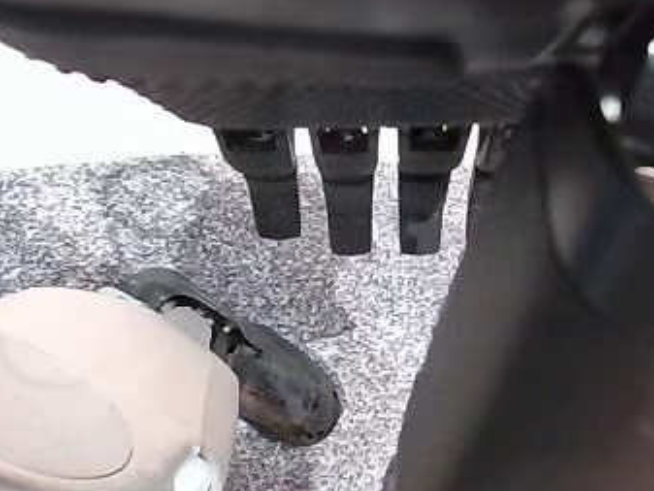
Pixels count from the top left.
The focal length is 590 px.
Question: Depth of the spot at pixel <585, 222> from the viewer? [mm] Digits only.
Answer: 54

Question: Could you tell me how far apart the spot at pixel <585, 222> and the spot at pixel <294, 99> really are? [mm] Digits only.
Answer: 42

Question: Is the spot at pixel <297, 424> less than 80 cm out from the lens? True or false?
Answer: true

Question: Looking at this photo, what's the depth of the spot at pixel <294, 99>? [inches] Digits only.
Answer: 3.2

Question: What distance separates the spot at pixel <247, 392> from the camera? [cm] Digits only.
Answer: 46.0

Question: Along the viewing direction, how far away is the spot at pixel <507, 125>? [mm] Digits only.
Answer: 81

